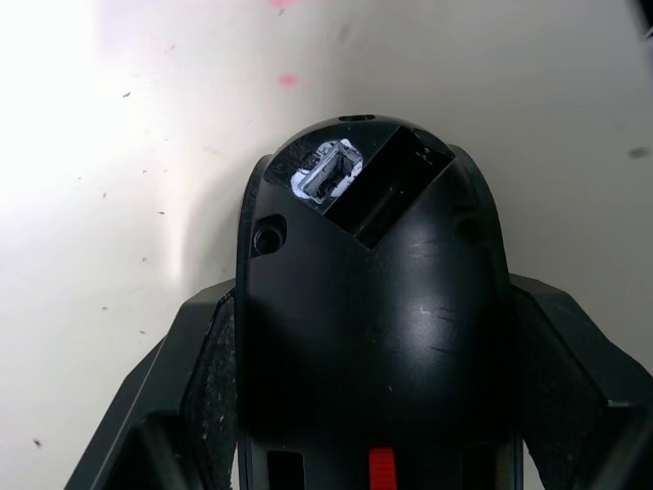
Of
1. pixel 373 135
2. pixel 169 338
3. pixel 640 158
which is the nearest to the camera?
pixel 169 338

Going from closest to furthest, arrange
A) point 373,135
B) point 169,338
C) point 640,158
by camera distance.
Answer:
1. point 169,338
2. point 373,135
3. point 640,158

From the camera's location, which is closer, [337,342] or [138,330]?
[337,342]

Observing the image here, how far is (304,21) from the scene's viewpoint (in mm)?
129

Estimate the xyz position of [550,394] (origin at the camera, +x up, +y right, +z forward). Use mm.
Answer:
(-25, 38, 66)

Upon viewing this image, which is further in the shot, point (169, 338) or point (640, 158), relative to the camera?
point (640, 158)

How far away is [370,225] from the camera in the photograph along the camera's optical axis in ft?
0.27

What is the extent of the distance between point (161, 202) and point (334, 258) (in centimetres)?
6.3

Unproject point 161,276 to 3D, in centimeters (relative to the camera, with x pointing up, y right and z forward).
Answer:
(-0.8, -4.5, 11.0)

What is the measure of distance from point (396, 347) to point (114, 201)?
0.300 feet

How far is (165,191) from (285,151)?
0.153ft

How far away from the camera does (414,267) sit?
78mm

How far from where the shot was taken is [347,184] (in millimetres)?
86

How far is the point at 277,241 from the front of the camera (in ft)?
0.28

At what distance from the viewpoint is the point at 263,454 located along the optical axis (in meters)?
0.07

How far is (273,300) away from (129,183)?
68mm

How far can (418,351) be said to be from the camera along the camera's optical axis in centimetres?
7.5

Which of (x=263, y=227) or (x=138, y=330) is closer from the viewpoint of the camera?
(x=263, y=227)

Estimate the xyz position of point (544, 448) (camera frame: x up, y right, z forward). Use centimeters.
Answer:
(-3.6, 3.8, 6.9)

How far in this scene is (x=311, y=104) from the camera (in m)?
0.12

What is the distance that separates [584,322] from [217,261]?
8.5 cm

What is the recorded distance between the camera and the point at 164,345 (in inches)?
2.60

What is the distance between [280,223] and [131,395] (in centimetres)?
4.1
